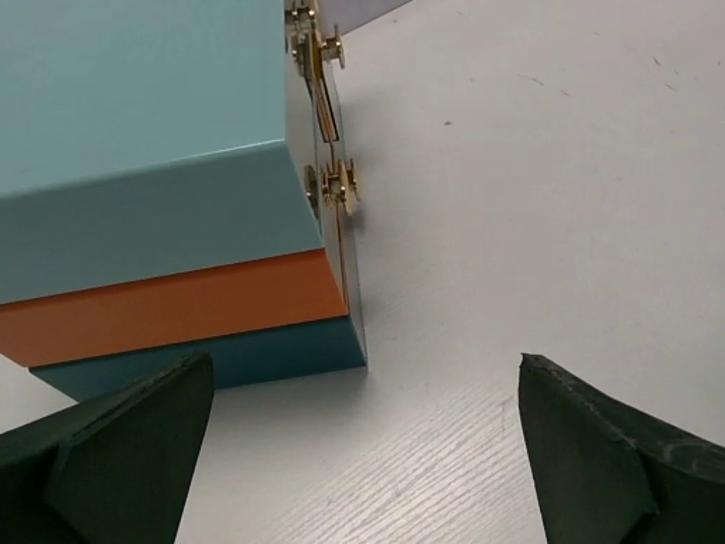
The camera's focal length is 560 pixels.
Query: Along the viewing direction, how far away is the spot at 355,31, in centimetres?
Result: I'd estimate 71 centimetres.
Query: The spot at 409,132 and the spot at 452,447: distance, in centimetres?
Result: Straight line: 34 centimetres.
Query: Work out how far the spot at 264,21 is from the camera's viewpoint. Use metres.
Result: Roughly 0.31 metres.
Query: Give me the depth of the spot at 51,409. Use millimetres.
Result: Looks like 461 millimetres.
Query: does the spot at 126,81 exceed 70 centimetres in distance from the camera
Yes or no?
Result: No
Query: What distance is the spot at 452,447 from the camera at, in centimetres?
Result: Estimated at 39 centimetres.
